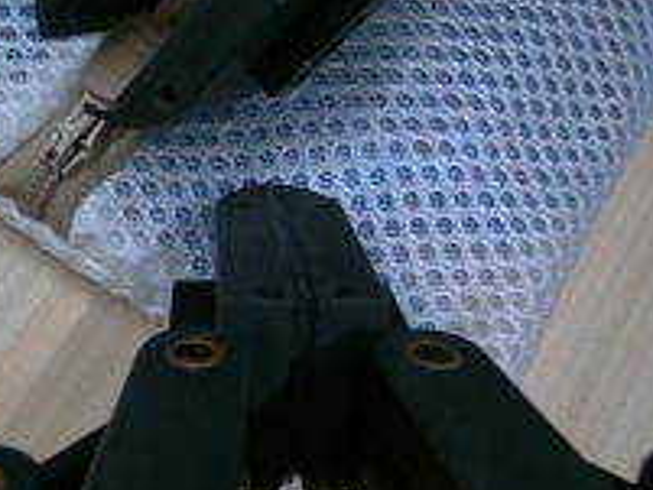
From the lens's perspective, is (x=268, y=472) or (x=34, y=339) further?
(x=34, y=339)

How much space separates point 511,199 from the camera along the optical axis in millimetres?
122

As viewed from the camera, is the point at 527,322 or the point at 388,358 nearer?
the point at 388,358

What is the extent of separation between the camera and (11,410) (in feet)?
0.327

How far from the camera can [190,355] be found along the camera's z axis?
6.2 cm

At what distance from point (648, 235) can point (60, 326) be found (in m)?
0.111

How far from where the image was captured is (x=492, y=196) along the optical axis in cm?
12.0

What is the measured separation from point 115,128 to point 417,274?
5.2cm

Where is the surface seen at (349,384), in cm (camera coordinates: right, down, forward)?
(0.2, 1.4, 6.9)

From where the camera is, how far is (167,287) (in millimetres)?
105

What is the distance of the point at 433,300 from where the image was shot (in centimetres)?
11.5

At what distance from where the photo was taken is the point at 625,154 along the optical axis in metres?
0.132

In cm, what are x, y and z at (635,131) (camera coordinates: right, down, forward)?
(5.4, -2.0, 13.4)

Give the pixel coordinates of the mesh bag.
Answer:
[511, 118]

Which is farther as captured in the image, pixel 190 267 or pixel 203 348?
pixel 190 267

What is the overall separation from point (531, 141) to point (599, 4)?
31 millimetres

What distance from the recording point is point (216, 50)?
0.283 ft
